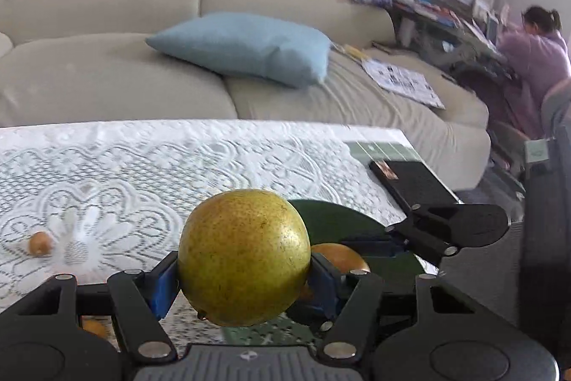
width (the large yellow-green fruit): 2.2 inches
